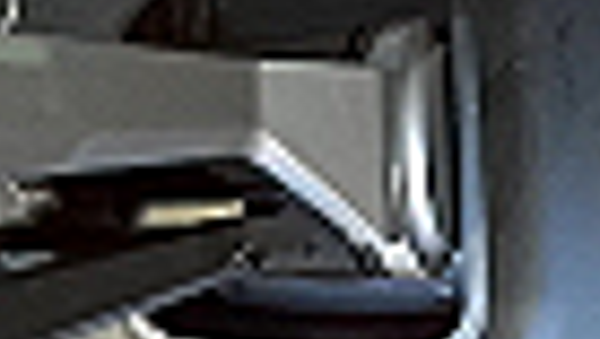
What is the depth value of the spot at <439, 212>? ~34.4cm
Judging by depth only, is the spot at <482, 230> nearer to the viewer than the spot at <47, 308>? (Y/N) N
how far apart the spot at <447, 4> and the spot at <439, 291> ~16.6cm
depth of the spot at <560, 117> ~37.8cm
